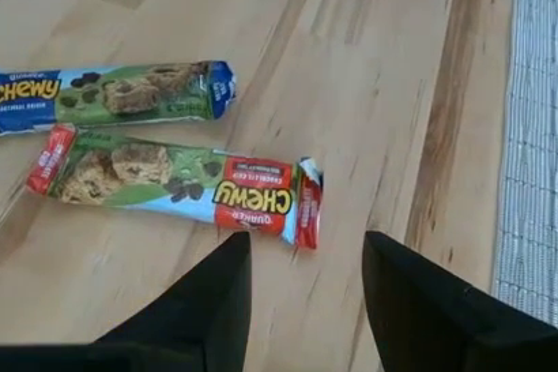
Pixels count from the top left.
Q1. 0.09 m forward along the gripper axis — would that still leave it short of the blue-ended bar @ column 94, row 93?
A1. yes

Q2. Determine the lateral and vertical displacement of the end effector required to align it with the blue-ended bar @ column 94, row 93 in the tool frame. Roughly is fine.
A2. 0.09 m to the left, 0.02 m up

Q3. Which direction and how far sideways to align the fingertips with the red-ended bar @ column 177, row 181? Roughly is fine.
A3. 0.05 m to the left

